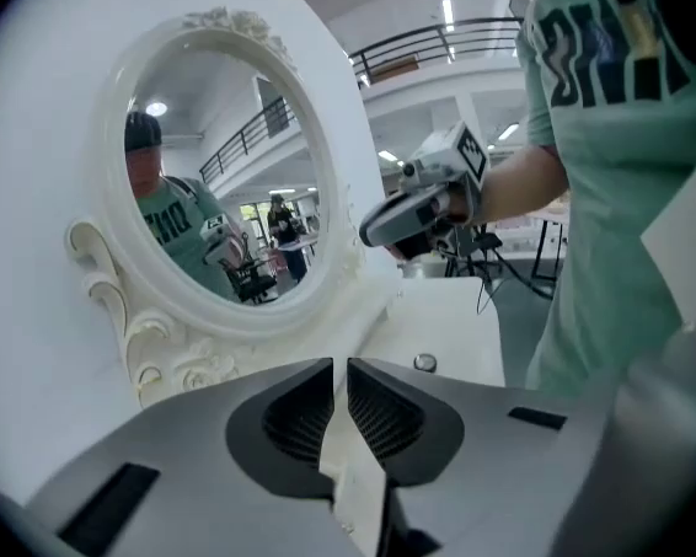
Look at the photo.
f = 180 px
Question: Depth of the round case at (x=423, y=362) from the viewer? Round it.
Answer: 35 centimeters or so.

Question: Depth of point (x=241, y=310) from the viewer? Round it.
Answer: 27 centimeters or so.

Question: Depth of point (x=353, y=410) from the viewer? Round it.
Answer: 10 centimeters or so.

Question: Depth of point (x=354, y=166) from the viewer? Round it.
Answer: 62 centimeters or so.

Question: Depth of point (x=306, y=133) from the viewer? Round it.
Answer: 41 centimeters or so.

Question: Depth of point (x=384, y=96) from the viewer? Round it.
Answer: 200 centimeters or so.

